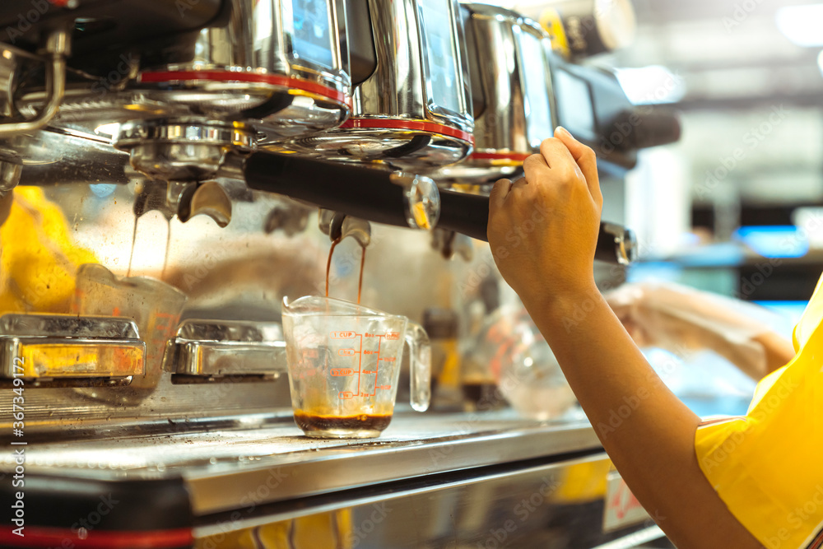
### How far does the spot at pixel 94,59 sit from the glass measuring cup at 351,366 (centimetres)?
25.0 centimetres

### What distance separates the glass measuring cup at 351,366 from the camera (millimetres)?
I'd estimate 765 millimetres.

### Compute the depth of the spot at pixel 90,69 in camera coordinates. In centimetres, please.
Its depth is about 64.5 centimetres.

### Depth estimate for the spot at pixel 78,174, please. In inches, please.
About 29.9 inches from the camera.

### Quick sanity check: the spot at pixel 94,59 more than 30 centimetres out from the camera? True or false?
true

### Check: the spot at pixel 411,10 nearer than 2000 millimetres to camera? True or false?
true

